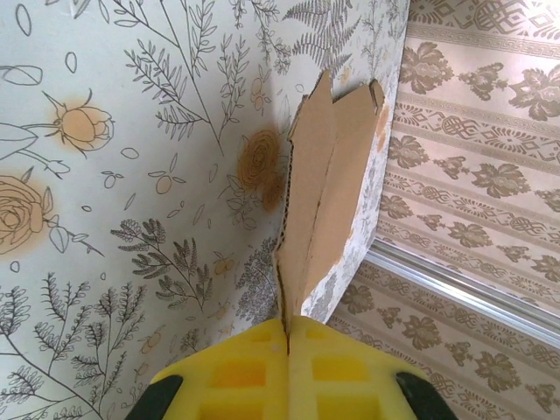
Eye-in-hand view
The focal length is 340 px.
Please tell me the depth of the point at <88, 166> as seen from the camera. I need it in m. Around 0.126 meters.
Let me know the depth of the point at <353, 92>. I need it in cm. Around 29.9 centimeters.
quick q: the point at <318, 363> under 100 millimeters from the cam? Yes.
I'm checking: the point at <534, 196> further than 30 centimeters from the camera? Yes.
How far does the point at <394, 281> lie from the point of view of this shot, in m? Around 0.725 meters.
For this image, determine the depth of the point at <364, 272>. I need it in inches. Around 29.4 inches.
